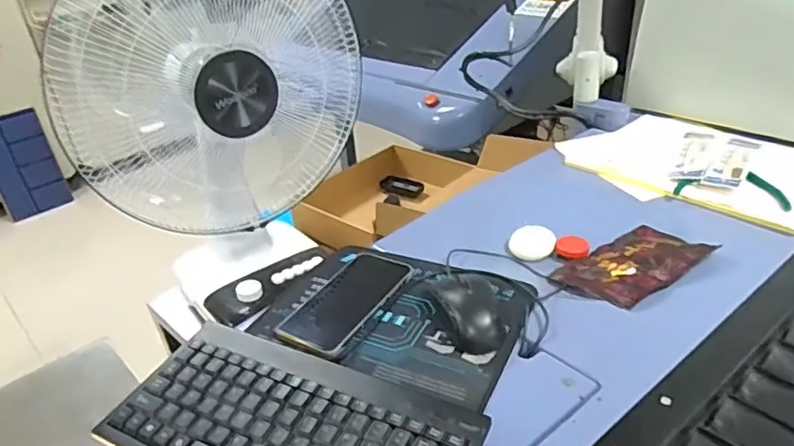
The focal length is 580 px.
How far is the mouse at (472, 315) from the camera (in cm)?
56.9
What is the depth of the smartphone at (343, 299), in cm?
62.6
